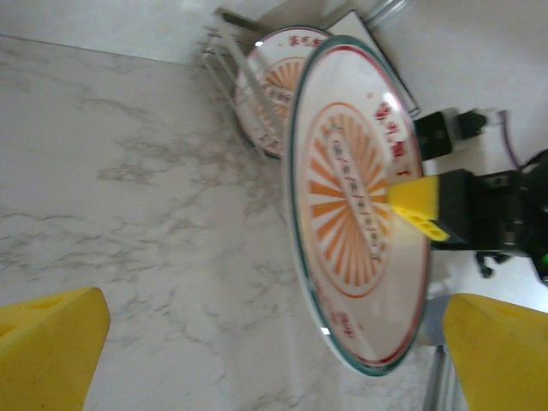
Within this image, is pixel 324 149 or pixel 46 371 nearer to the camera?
pixel 46 371

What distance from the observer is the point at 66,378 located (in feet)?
0.26

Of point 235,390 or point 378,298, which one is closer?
point 378,298

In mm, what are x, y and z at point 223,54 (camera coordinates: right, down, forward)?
(-82, -249, 556)

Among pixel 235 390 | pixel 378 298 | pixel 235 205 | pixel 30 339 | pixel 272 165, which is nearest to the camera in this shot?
pixel 30 339

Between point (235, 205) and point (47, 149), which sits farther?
point (235, 205)

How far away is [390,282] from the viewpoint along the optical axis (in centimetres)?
23.6

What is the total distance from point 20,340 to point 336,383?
18.31 inches

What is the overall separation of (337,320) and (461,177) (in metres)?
0.17

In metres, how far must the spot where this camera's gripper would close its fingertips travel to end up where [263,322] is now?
0.33

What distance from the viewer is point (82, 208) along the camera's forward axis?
0.31 metres

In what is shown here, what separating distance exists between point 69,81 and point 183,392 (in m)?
0.34

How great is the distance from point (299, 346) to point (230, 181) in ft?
0.80

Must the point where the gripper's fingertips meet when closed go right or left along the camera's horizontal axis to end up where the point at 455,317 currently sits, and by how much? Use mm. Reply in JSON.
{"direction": "right", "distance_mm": 48}

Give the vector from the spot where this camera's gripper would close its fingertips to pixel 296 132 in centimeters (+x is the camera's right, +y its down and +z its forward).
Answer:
(1.0, -6.3, 5.9)

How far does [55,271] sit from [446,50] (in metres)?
0.76

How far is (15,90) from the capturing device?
317 mm

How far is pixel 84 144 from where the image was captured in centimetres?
34.3

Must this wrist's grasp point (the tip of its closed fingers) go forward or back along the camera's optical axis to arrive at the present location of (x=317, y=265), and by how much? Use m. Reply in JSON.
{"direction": "forward", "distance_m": 0.071}

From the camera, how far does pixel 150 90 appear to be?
0.45m

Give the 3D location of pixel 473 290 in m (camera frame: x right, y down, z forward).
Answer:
(0.449, 0.194, 0.745)

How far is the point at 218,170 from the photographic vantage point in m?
0.48

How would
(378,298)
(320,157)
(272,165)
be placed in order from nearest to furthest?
(320,157) → (378,298) → (272,165)

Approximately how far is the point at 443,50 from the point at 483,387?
0.76m

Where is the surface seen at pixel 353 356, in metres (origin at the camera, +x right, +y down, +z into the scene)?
(0.040, 0.075, 0.164)

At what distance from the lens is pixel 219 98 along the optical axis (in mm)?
564

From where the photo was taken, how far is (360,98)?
22.8 centimetres
